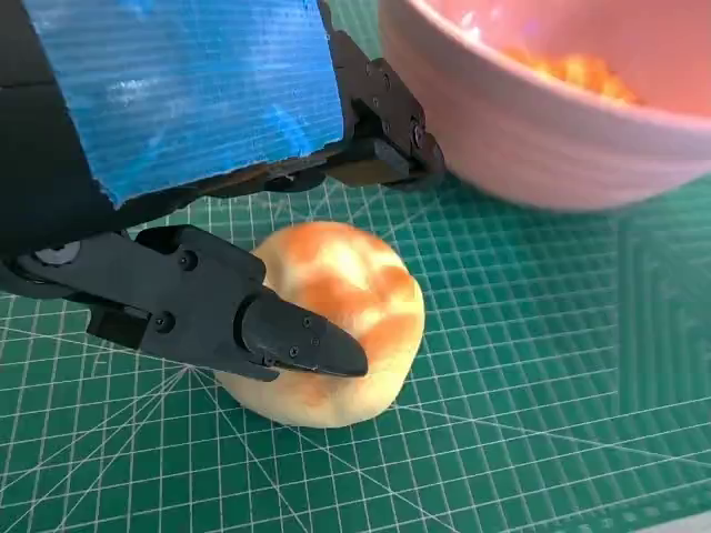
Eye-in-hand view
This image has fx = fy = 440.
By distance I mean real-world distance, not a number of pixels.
The vector from pixel x=593, y=321 to pixel x=439, y=243 has a length of 0.080 m.
A straight line from pixel x=136, y=441 to pixel x=554, y=235 would be 0.210 m long.
Pixel x=136, y=441 has a depth from the camera of 0.150 m.
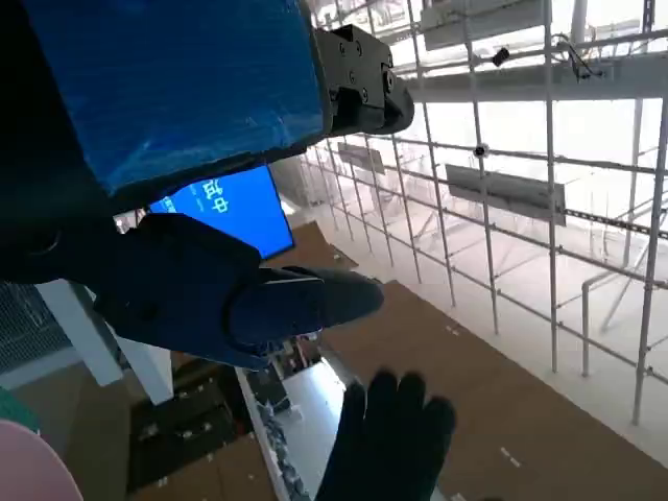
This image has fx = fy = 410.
The vector from pixel x=130, y=350 to pixel x=88, y=317 has a length of 0.117 m.
A straight line from pixel x=120, y=371 to pixel x=238, y=211 would be 0.502 m long.
Pixel x=130, y=350 has a depth from the camera of 0.933 m.
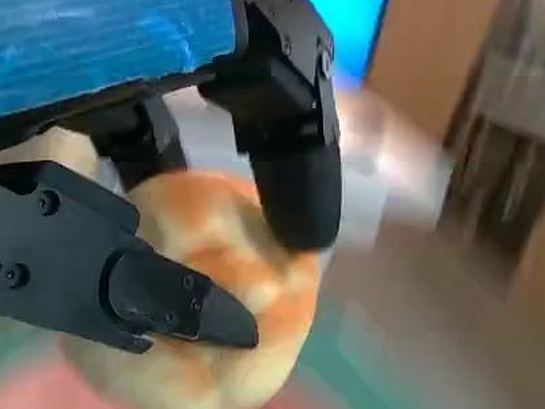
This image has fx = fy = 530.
The vector from pixel x=359, y=4 to pixel x=24, y=373 has a length of 0.970 m.
A straight line from pixel x=334, y=349 to pixel x=422, y=203 would be 0.571 m long.
Pixel x=334, y=349 has a depth from the camera of 0.491 m.
